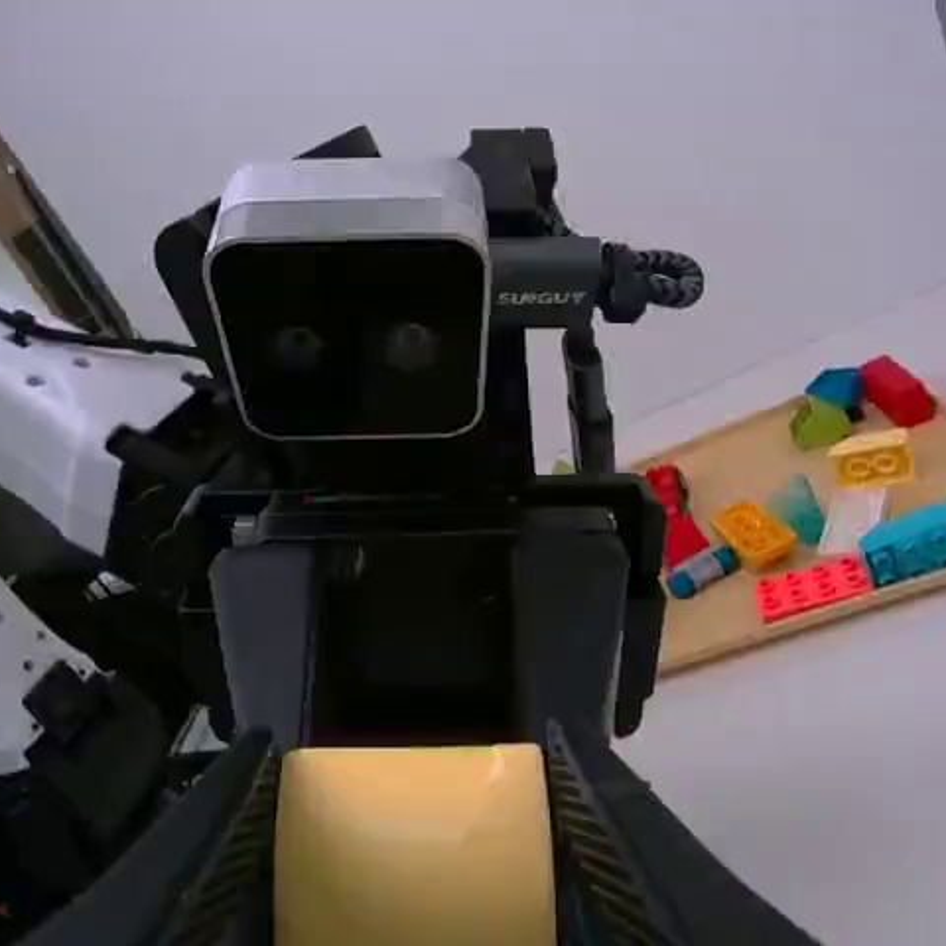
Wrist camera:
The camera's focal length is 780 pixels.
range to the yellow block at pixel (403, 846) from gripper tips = 0.010 m
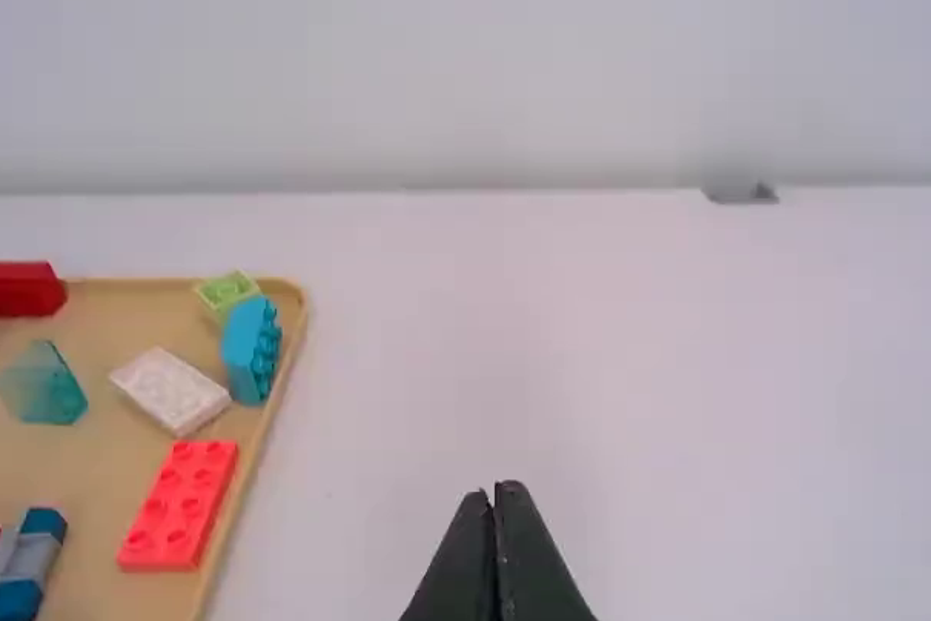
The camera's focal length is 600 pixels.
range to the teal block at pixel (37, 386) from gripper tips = 0.320 m
